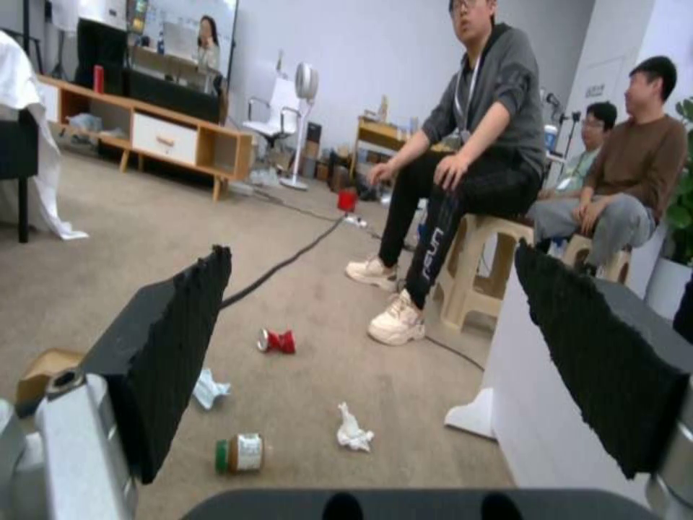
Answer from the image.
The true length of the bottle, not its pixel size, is 9.4 centimetres.
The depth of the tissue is 83.8 centimetres.
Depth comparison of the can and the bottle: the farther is the can.
